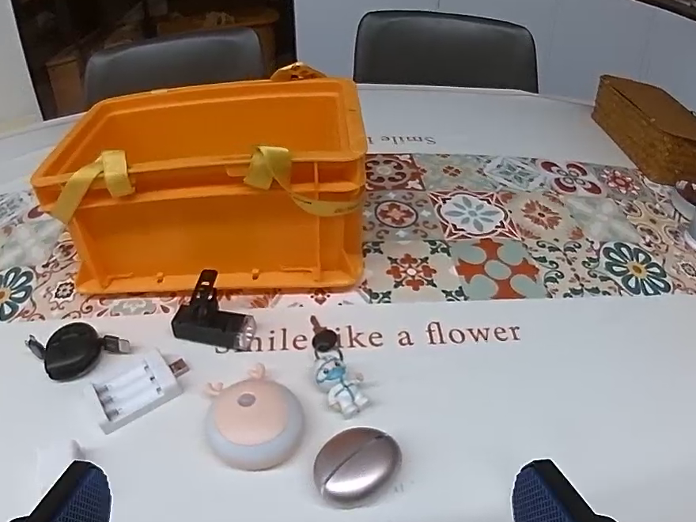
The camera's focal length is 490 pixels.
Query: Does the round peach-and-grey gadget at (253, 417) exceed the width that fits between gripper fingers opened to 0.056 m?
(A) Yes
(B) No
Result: (A)
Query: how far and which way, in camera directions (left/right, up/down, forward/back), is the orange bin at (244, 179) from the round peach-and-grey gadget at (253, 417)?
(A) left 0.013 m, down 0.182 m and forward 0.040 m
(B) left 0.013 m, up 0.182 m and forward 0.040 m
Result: (B)
